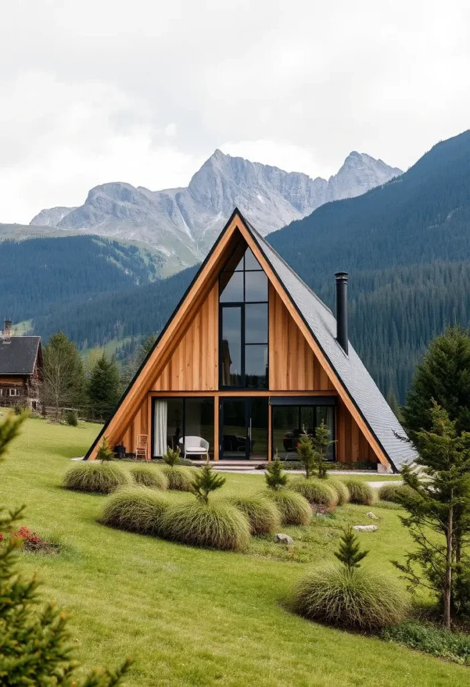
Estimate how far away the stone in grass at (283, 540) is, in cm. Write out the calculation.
Opposite edges: (273, 537), (293, 541)
True span ~ 33.4 cm
Apparent span = sqrt((293 - 273)**2 + (541 - 537)**2) = 20 px
Focal length ~ 620 px
Depth = focal length * true span / apparent span = 620 * 33.4 / 20 = 1035.4 cm
